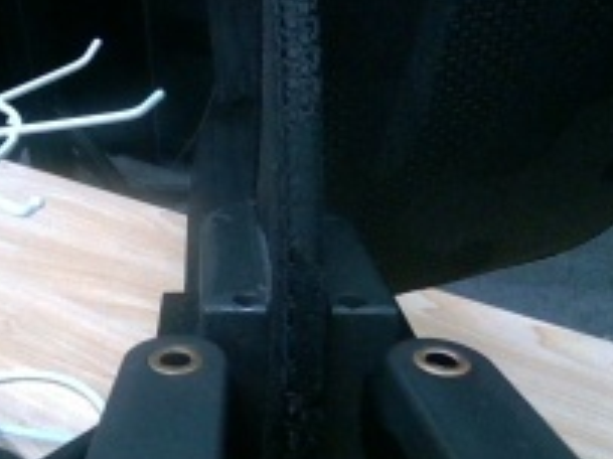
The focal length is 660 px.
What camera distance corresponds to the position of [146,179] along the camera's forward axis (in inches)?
72.25

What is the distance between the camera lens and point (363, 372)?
0.271 ft

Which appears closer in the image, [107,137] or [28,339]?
[28,339]

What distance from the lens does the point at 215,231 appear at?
98mm

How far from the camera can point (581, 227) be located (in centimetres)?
18.3

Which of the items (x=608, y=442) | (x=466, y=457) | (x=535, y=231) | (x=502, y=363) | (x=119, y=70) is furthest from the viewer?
(x=119, y=70)

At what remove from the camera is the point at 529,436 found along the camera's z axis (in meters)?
0.07

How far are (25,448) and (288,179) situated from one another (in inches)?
13.91

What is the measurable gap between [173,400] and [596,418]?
0.40 meters

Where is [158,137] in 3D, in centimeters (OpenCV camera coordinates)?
(-43.4, -26.9, 187.6)

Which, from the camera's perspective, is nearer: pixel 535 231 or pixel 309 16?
pixel 309 16

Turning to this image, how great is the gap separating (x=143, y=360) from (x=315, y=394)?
20 millimetres

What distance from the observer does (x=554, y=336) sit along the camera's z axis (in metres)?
0.47

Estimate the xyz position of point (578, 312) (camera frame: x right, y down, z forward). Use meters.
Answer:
(0.556, 0.173, 1.468)

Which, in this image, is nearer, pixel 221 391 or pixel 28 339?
pixel 221 391

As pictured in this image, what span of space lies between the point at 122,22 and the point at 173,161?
0.41 m

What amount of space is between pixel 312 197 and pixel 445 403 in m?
0.03

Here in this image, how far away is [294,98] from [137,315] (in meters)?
0.42

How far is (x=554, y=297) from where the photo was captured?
1.50m

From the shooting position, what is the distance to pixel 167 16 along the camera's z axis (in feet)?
5.43

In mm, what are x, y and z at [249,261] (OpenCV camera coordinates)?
(-8, 4, 90)

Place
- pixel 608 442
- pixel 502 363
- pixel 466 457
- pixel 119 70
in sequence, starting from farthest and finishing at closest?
1. pixel 119 70
2. pixel 502 363
3. pixel 608 442
4. pixel 466 457

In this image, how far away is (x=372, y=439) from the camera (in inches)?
3.20
